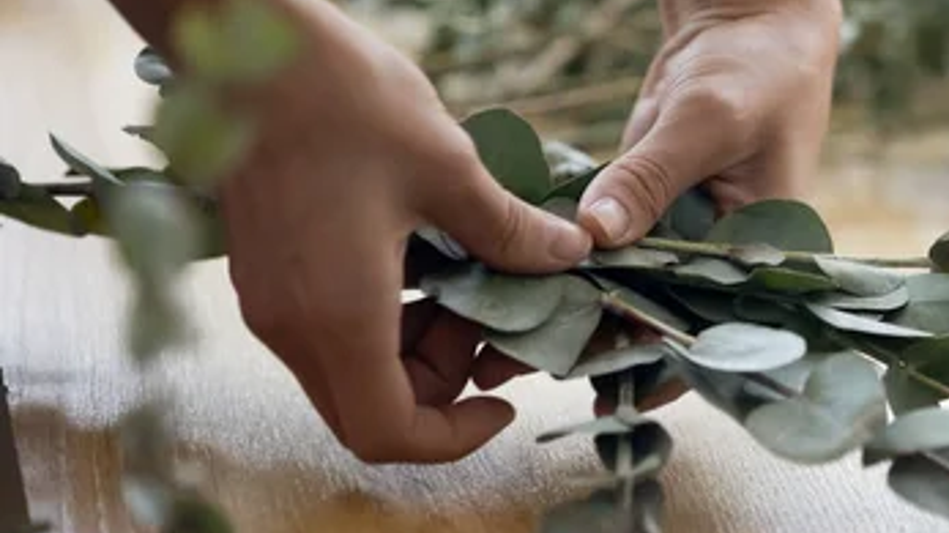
Query: Depth estimate for the eucalyptus leaf at x=824, y=414, please.
Result: Around 100.2 cm
Query: Checking: how far is the thin stem at x=928, y=263 from my camera right now?
Result: Around 110.6 cm
Query: Where along the depth axis is the point at x=696, y=94, counting from the camera?
Result: Around 115.5 cm
Query: Give the depth of the point at x=250, y=501 relative to the camera.
Result: Around 106.9 cm
Query: Which is at less depth: the point at x=936, y=88 or the point at x=799, y=507?
Result: The point at x=799, y=507
Query: What distance separates the eucalyptus leaf at x=824, y=414 from the thin stem at x=928, y=263?
Result: Around 11.8 cm
